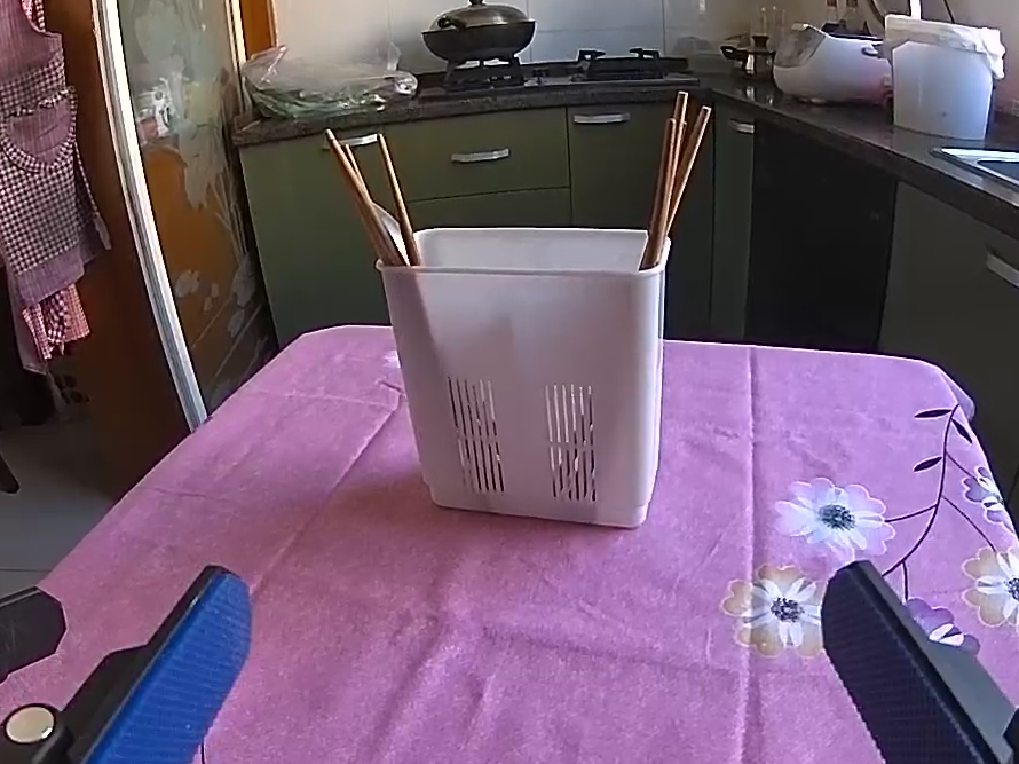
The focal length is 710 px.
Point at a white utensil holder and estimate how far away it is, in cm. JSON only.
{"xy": [523, 332], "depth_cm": 34.3}
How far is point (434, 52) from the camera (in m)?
1.829
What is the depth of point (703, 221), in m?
1.885
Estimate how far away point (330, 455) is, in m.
0.484
